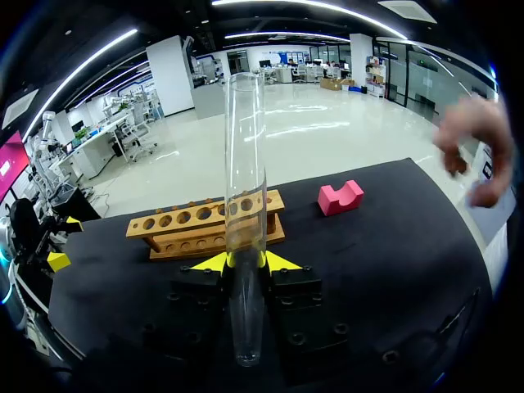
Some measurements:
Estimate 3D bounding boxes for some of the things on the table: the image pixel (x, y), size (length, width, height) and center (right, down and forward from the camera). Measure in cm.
- pink block: [331, 202]; [8.4, 4.1, 3.8]; [14.7, 0.6, 30.3] cm

